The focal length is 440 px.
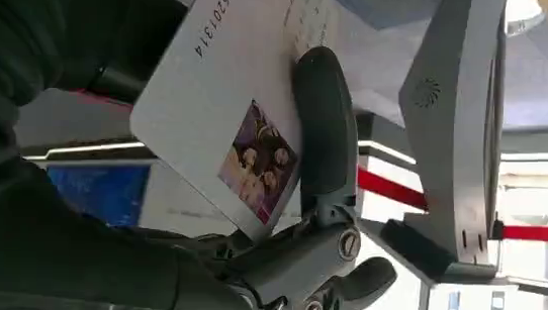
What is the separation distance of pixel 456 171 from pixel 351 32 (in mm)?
1117

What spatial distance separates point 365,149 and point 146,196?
3.10 m

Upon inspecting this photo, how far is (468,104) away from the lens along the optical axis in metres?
1.20

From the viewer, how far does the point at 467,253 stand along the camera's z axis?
110.2cm

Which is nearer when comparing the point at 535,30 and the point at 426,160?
the point at 426,160

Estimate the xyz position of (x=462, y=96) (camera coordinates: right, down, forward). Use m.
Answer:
(0.528, -0.164, 1.175)

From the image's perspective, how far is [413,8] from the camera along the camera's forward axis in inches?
68.53

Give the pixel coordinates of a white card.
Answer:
(230, 91)

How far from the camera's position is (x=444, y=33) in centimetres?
122.9

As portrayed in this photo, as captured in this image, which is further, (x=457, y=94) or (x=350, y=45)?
(x=350, y=45)

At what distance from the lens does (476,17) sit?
48.06 inches

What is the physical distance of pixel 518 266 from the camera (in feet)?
10.21

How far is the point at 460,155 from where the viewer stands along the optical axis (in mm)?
1147

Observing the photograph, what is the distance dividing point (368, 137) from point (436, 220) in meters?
2.04

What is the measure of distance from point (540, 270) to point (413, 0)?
94.50 inches

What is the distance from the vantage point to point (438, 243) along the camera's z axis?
1.11 meters

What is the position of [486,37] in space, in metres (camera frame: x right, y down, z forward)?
(0.648, -0.358, 1.267)
